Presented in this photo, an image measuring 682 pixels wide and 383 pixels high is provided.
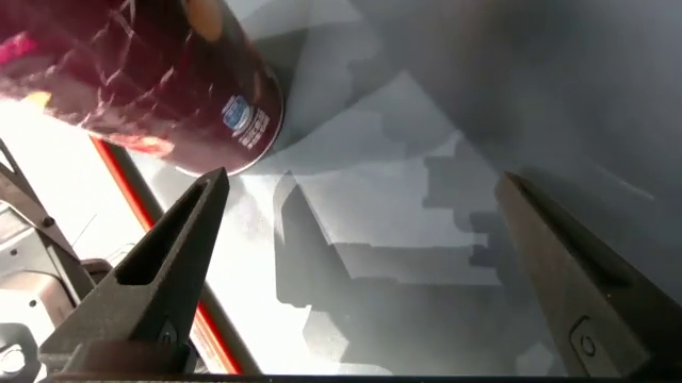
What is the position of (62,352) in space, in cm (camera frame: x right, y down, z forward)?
(-4.9, 2.9, 6.1)

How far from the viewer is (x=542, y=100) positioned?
0.16 metres

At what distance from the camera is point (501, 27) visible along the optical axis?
6.69 inches

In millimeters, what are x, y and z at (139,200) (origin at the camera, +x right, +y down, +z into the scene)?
(-108, 5, 188)

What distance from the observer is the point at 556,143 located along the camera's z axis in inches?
6.14

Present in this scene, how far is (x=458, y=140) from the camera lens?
0.531 ft

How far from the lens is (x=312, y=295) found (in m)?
0.16

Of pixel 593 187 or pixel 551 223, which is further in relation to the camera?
pixel 593 187

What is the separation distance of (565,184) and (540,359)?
74 millimetres

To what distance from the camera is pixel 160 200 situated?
18.7 centimetres

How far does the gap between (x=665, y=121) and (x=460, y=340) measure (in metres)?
0.13

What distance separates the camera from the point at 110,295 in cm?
7.2

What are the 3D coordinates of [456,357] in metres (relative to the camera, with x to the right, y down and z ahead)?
(0.049, 0.069, 0.144)

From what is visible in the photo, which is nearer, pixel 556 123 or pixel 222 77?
pixel 222 77

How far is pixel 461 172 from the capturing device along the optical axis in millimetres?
159

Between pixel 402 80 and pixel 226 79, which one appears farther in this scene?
pixel 402 80

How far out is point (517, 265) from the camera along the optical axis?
0.15 m

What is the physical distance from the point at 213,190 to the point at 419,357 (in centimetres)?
10.8

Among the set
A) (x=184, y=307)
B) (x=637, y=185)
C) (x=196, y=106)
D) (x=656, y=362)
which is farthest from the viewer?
(x=637, y=185)

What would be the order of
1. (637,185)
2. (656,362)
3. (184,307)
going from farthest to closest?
(637,185) → (184,307) → (656,362)

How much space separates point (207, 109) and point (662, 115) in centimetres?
19.1

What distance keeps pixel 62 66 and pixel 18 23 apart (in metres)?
0.01

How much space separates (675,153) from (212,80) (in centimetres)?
19.0
